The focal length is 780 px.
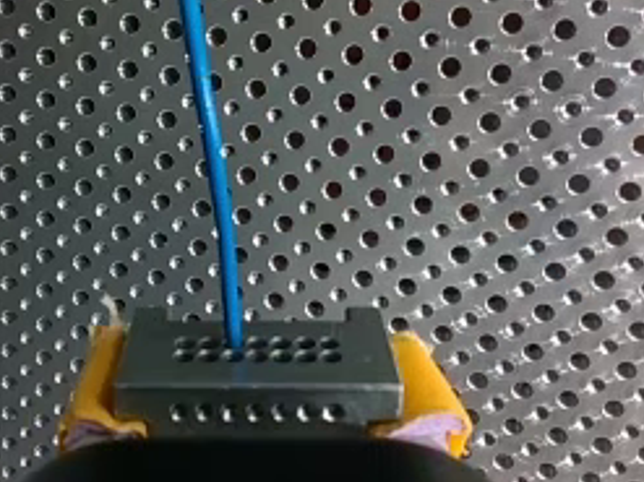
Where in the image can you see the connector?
(256, 371)

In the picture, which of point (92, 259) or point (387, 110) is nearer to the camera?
point (387, 110)

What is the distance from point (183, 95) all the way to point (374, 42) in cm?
8.7

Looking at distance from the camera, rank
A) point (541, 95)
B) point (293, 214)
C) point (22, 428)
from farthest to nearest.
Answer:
1. point (22, 428)
2. point (293, 214)
3. point (541, 95)

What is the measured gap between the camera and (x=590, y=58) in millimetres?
325

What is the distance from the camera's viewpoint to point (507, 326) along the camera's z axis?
368 millimetres

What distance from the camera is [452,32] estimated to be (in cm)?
32.7

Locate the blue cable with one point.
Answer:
(209,131)

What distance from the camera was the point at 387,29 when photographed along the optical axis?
33.3 centimetres

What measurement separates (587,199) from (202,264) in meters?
0.176

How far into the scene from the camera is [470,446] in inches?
15.44

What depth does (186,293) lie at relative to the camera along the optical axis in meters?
0.386

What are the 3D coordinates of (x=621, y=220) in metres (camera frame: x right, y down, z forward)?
(0.125, -0.009, 0.344)

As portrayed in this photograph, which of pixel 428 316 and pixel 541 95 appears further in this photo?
pixel 428 316

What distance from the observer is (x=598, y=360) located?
367 mm

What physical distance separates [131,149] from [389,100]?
0.122 metres

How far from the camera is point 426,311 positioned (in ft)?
1.227

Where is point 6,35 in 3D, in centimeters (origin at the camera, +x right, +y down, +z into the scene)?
(-14.6, -9.6, 35.3)

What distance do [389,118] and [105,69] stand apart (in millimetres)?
131
